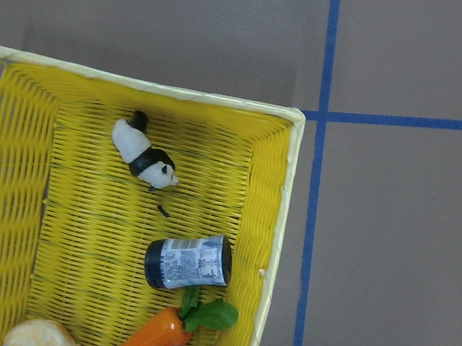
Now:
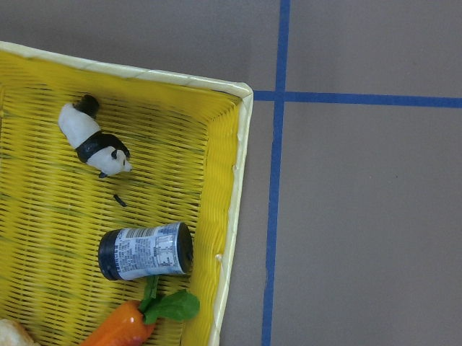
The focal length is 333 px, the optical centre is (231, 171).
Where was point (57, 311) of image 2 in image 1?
[97, 313]
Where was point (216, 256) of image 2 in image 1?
[259, 271]
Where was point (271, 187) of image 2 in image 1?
[309, 204]
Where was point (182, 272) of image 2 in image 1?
[224, 283]
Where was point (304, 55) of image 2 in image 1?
[348, 77]
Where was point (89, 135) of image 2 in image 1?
[142, 151]
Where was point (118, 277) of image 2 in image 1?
[162, 286]
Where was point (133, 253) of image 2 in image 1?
[179, 264]
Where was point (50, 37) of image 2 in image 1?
[103, 52]
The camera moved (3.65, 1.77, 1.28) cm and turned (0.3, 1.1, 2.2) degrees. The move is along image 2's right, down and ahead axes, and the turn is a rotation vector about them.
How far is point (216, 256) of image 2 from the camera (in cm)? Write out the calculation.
Same point in image 1: (259, 271)
Lens distortion: small
With the camera's turn undone = (259, 271) rotated by (-0.3, -1.1, -2.2) degrees = (256, 272)
Parallax in x = 256 - 216 = 40 px
Pixels from centre = 256 - 231 = 25 px
Depth = (focal length * move right - pixels from centre * move ahead) / parallax = (333 * 3.65 - 25 * 1.28) / 40 = (1215.45 - 32) / 40 = 1183.45 / 40 = 29.6 cm
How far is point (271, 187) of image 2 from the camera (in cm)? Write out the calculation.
Same point in image 1: (309, 204)
Lens distortion: small
With the camera's turn undone = (309, 204) rotated by (-0.3, -1.1, -2.2) degrees = (304, 203)
Parallax in x = 304 - 271 = 33 px
Pixels from centre = 304 - 231 = 73 px
Depth = (focal length * move right - pixels from centre * move ahead) / parallax = (333 * 3.65 - 73 * 1.28) / 33 = (1215.45 - 93.44) / 33 = 1122.01 / 33 = 34.0 cm
